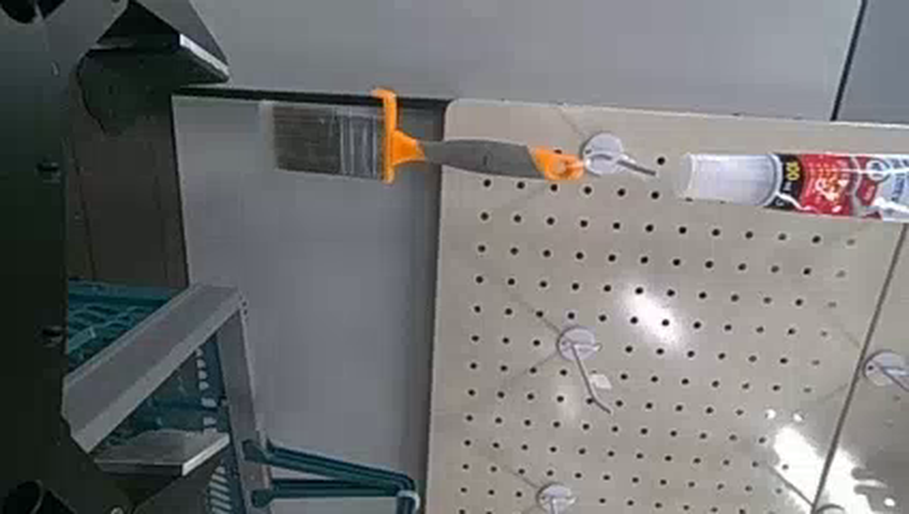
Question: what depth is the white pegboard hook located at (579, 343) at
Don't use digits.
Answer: Four hundred thirty-six millimetres

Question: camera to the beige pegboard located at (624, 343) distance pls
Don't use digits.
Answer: Four hundred thirty-five millimetres

